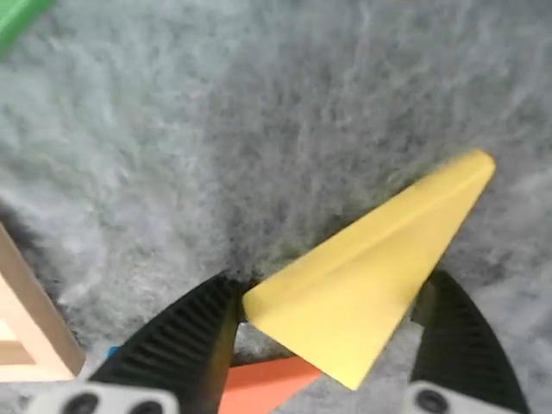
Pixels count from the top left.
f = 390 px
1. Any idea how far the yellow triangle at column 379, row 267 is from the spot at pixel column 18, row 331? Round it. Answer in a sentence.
Measured in 3D, the distance from the yellow triangle at column 379, row 267 to the spot at pixel column 18, row 331 is 12 cm.
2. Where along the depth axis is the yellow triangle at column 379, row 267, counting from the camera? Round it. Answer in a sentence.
The yellow triangle at column 379, row 267 lies at roughly 10 cm from the camera.
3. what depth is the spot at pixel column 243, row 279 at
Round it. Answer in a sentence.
Seen from the camera, the spot at pixel column 243, row 279 lies at a depth of 12 cm.
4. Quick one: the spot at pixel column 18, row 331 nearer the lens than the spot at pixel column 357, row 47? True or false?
false
